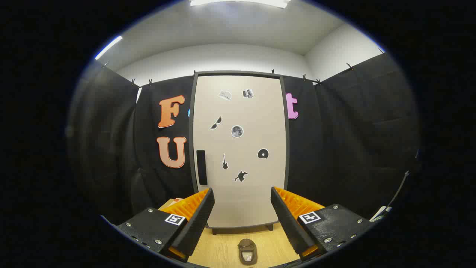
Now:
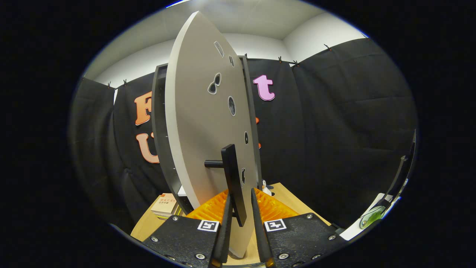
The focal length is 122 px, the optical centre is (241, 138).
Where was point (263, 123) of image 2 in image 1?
hidden
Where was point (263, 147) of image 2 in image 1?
hidden
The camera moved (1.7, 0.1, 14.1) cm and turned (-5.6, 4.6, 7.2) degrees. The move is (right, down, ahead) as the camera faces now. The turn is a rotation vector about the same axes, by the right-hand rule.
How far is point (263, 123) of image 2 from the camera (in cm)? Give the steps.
In image 1: hidden, so can't triangulate
Estimated depth ≈ 89.7 cm
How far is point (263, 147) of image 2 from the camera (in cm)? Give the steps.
In image 1: hidden, so can't triangulate
Estimated depth ≈ 91.6 cm
